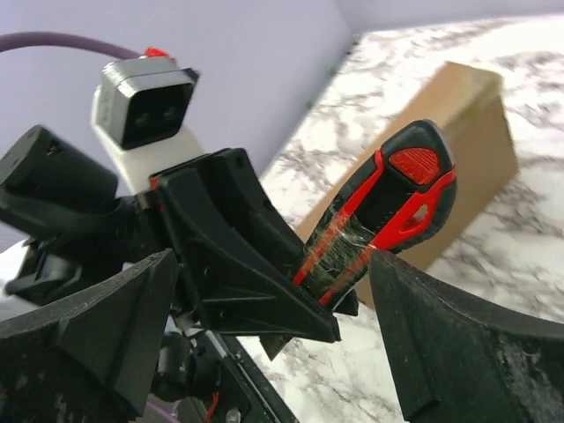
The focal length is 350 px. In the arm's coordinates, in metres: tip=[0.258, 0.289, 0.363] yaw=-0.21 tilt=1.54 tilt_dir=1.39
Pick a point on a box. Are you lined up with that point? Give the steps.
Box: at (461, 97)
Spot straight below the gripper: (322, 293)
Error right in the image ≈ 0.105 m
Error up in the image ≈ 0.216 m
Image right, in the arm's axes = (cos(yaw), sin(yaw)) = (cos(-0.21), sin(-0.21)) = (0.978, -0.208)
Image up, in the arm's axes = (-sin(yaw), cos(yaw)) = (0.208, 0.978)
Move = error right × image right + error up × image up = 0.105 × (0.978, -0.208) + 0.216 × (0.208, 0.978) = (0.148, 0.189) m
Goal = tip + move = (0.258, 0.289) + (0.148, 0.189) = (0.406, 0.478) m
Length of the move = √(0.148² + 0.189²) = 0.240 m
Lined up (within 0.02 m)? 0.240 ≥ 0.02, so no
